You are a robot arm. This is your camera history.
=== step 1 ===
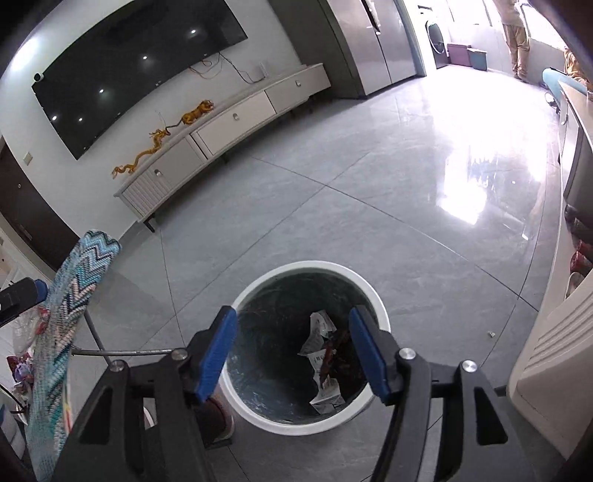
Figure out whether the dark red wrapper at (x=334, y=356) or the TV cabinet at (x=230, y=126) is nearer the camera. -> the dark red wrapper
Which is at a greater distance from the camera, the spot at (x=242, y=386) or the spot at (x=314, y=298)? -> the spot at (x=314, y=298)
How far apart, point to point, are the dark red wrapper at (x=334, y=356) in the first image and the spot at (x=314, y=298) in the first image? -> 11.0 cm
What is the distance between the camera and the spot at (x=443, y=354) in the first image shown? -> 37.8 cm
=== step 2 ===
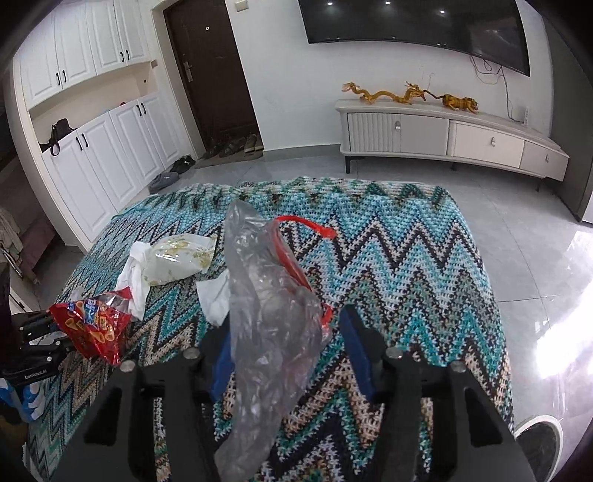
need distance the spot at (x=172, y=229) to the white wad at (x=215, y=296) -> 18.0 cm
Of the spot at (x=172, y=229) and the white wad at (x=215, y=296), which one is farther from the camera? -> the spot at (x=172, y=229)
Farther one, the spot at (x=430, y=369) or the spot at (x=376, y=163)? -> the spot at (x=376, y=163)
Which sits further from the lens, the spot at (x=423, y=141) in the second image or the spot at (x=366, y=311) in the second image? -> the spot at (x=423, y=141) in the second image
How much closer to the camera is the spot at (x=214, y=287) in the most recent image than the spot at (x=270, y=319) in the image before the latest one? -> 22.1 cm
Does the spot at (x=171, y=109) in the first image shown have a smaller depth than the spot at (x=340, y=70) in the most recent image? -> no
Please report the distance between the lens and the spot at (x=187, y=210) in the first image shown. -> 131.5 cm
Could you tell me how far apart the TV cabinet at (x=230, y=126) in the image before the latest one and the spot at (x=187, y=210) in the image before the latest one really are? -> 62.5 cm
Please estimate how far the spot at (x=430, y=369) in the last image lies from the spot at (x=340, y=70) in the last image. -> 149.9 cm
